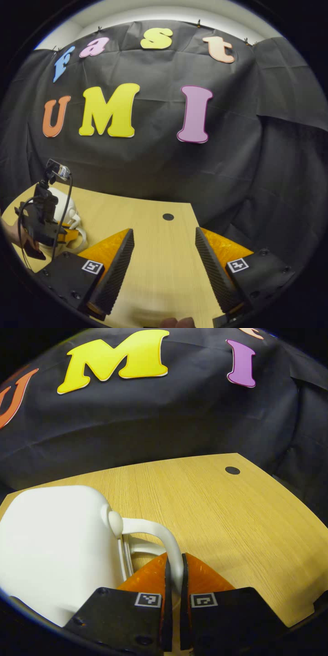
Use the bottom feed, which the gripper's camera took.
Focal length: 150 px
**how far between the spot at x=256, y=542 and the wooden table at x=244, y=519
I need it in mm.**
Just about 74 mm.

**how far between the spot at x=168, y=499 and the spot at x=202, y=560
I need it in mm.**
Just about 188 mm.

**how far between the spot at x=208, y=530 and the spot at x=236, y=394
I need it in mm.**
Just about 531 mm.

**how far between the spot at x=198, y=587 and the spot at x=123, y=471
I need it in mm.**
Just about 470 mm.

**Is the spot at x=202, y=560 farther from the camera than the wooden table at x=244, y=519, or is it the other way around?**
The wooden table at x=244, y=519.

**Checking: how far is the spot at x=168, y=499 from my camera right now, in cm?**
Around 36.4 cm.

